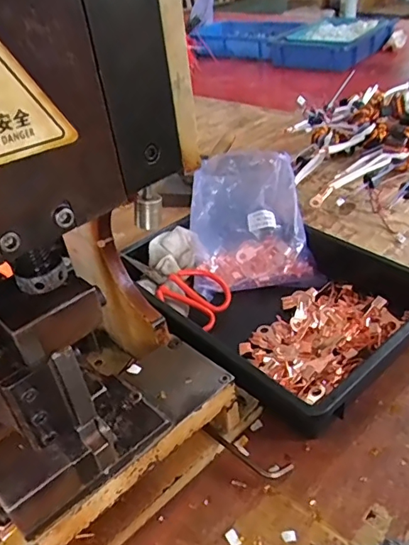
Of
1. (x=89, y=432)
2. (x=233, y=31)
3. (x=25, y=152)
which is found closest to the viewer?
(x=25, y=152)

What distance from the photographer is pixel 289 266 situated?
0.650 meters

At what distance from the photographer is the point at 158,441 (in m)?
0.401

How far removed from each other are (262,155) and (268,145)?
43.2cm

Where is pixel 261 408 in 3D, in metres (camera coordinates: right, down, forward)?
(0.058, 0.140, 0.497)

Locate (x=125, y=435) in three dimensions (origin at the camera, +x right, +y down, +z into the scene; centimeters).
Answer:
(-6.4, 13.2, 39.3)

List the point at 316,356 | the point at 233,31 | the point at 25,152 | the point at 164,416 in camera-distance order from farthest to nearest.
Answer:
the point at 233,31 > the point at 316,356 > the point at 164,416 > the point at 25,152

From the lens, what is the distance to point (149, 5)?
26.9 centimetres

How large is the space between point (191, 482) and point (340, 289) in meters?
0.306

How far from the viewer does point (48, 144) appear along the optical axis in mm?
256

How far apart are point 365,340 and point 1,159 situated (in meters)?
0.414

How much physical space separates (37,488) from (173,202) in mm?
578

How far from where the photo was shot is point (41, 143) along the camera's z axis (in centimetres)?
25.3

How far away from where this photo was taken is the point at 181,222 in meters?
0.696

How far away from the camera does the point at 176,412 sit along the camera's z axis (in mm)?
420

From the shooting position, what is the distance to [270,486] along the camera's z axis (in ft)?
1.435

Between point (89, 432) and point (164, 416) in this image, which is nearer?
point (89, 432)

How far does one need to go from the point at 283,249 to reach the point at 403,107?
0.423 meters

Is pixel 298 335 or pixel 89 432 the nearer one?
pixel 89 432

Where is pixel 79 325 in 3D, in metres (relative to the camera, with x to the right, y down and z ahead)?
(-0.078, 0.033, 0.304)

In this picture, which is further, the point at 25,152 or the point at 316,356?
the point at 316,356

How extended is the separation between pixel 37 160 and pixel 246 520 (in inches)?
13.43

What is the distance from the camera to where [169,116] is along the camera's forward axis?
304 mm
